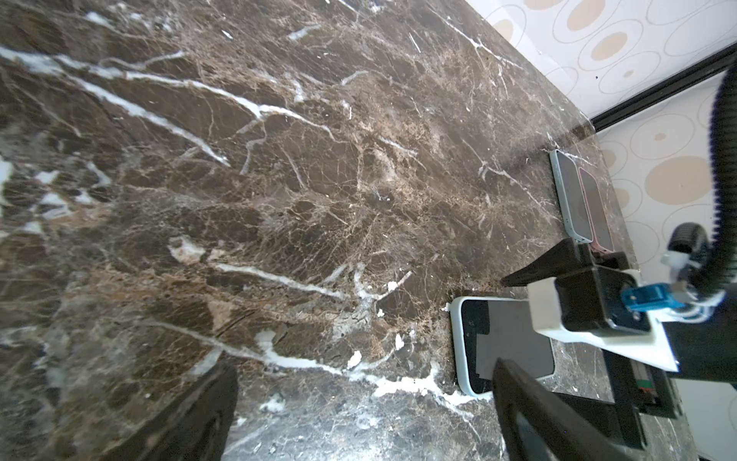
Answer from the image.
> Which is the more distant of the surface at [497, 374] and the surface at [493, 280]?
The surface at [493, 280].
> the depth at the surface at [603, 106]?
26.5 inches.
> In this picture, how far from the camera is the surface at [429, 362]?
8.1 inches.
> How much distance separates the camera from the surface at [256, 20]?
8.0 inches.
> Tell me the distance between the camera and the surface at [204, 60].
6.8 inches.
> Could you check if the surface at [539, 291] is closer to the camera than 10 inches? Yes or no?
Yes.
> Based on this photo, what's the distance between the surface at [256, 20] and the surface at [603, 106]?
33.9 inches.
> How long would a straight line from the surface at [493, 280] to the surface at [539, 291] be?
4.4 inches.
